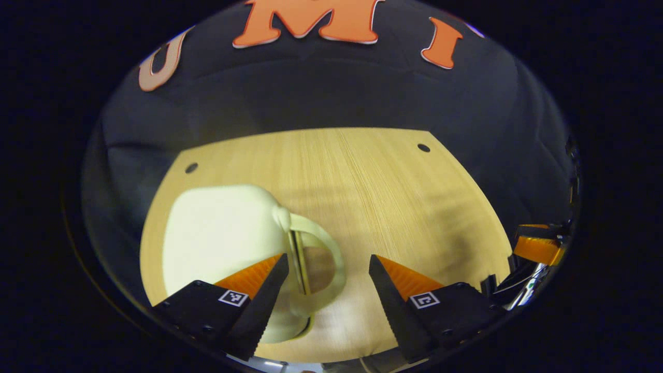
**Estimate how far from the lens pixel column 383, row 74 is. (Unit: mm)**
approx. 345 millimeters

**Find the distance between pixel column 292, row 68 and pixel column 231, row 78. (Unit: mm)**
approx. 161 millimeters

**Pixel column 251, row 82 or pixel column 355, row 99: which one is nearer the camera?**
pixel column 251, row 82

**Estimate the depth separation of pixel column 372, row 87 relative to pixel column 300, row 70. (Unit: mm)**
approx. 78 millimeters

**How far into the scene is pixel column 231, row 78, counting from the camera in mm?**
approx. 269 millimeters

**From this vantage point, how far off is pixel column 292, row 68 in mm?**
approx. 298 millimeters

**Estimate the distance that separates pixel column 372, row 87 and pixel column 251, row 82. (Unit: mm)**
approx. 336 millimeters

